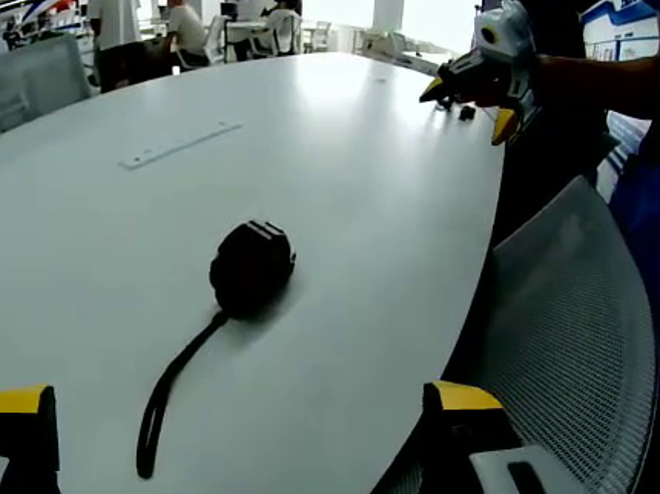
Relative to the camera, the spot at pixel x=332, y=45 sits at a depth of 4513 mm.
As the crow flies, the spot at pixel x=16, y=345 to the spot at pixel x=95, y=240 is 185 mm.
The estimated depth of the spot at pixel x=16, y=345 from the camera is 212 mm.
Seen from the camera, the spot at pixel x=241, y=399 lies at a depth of 255 mm.
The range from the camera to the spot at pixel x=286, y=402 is 262 mm.
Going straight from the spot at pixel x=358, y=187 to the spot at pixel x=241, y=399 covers 391 mm.
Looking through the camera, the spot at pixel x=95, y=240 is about 350 mm away.
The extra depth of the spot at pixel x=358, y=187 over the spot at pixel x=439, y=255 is 98 mm.
